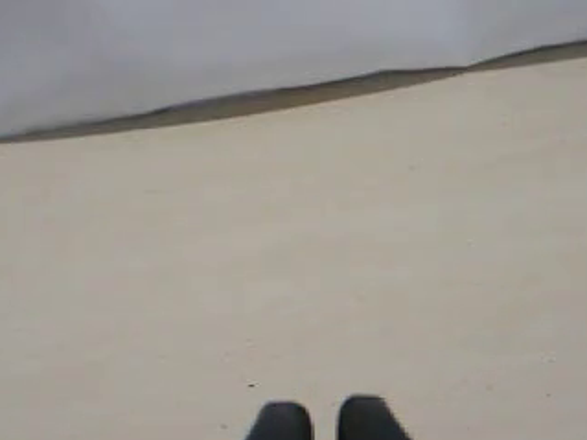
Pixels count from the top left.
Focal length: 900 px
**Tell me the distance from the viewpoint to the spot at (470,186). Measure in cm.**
Somewhere near 54.0 cm.

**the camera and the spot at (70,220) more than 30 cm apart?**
Yes

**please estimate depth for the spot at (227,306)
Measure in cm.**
Looks like 47.3 cm.

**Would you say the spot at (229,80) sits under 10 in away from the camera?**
No

